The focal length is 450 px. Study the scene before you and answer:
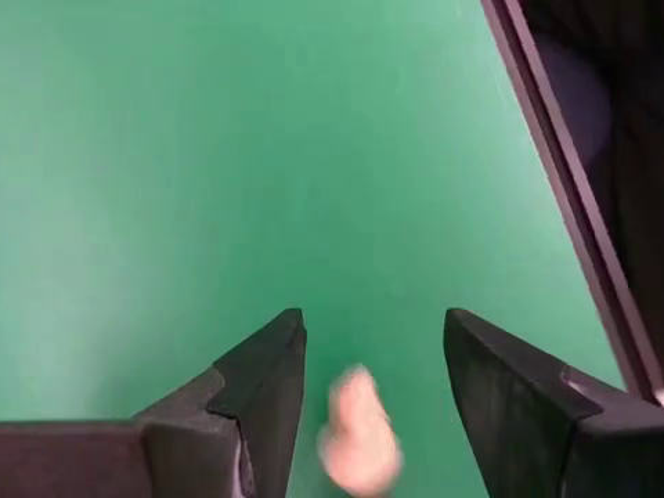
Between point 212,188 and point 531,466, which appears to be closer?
point 531,466

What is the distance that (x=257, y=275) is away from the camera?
0.151 meters

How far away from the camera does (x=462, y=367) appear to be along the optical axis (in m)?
0.094

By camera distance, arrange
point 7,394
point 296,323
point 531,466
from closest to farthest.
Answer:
point 531,466, point 296,323, point 7,394

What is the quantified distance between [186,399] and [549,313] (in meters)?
0.138

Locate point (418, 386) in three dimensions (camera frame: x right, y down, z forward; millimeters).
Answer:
(30, 47, 153)

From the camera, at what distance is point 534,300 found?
6.31 inches

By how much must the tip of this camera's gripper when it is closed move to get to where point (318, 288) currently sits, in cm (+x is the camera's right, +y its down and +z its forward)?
(-1.5, -0.6, 4.4)

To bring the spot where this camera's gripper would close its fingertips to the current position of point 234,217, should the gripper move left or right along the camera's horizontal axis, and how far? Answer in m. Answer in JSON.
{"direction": "left", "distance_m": 0.044}

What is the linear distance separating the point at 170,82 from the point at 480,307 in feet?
0.438

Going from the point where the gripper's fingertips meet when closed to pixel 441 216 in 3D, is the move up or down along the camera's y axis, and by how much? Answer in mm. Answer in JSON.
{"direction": "up", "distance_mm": 32}

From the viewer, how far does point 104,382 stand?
137 millimetres

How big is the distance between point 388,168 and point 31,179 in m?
0.118

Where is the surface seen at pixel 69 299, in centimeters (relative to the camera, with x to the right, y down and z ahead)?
(-8.2, 1.6, 13.9)

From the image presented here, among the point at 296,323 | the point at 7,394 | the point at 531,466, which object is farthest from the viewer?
the point at 7,394

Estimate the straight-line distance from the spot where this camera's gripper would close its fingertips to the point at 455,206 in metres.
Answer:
0.072

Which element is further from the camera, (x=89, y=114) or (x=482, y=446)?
(x=89, y=114)

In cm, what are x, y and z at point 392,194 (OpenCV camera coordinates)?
(2.2, -2.0, 16.1)

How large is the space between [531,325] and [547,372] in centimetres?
9.6

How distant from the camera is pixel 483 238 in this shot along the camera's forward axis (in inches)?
6.36

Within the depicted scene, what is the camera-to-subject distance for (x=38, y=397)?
13.3 centimetres

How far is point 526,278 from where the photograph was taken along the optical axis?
6.36 inches

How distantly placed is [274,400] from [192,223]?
9.0 cm

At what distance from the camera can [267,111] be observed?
0.159 metres

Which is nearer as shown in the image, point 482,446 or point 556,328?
point 482,446

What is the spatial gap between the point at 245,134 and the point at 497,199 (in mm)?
94

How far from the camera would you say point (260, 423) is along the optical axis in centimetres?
6.8
